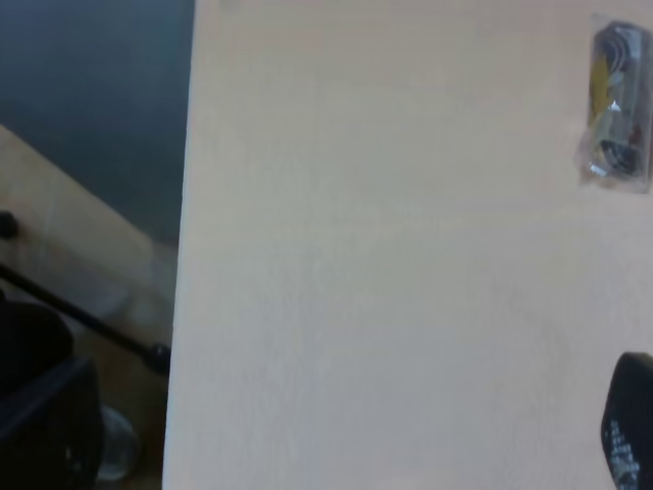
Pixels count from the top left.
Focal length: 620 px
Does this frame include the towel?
no

